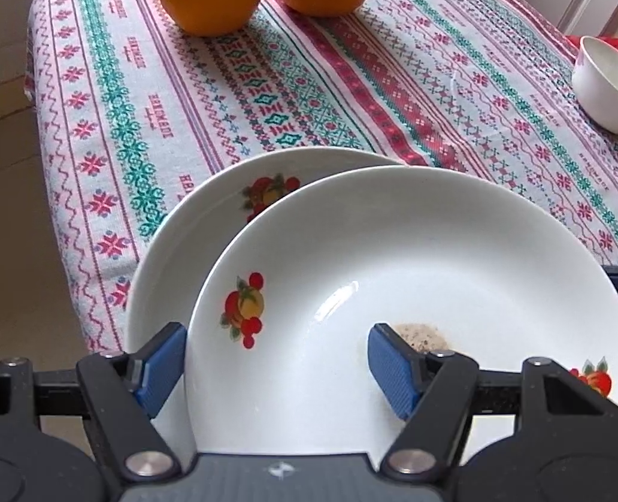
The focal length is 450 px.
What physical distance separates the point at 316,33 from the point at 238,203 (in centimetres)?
20.3

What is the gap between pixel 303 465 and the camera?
6.0cm

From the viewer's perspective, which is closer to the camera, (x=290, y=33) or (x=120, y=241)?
(x=120, y=241)

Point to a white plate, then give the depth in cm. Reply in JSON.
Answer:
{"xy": [406, 256], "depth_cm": 18.0}

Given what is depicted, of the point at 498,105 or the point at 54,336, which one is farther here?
the point at 54,336

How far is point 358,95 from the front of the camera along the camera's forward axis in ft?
0.971

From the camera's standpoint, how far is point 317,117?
278 mm

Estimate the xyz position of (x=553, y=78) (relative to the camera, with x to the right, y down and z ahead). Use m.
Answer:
(0.250, -0.169, 0.378)

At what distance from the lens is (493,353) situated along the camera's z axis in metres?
0.169

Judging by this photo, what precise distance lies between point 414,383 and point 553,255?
10.6 centimetres

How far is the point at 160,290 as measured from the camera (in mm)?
163

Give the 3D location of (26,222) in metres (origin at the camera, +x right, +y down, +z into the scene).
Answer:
(-0.576, -0.052, 0.782)

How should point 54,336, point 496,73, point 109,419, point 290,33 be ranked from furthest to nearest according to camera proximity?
point 54,336 → point 496,73 → point 290,33 → point 109,419

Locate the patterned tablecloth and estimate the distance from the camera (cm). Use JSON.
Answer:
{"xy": [286, 88], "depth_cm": 28.3}

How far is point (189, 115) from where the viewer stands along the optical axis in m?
0.257

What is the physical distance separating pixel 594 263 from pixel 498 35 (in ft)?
1.098

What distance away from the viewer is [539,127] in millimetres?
329

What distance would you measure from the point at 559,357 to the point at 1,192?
1009 millimetres

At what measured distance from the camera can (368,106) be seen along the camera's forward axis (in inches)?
11.50
